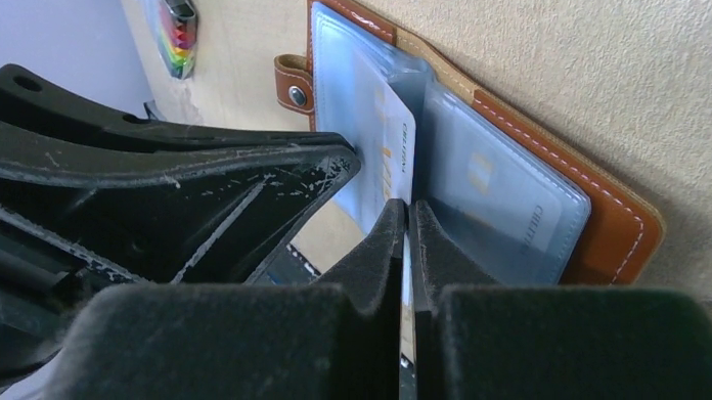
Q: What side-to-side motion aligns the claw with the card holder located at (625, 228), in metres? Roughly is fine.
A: 0.05 to the right
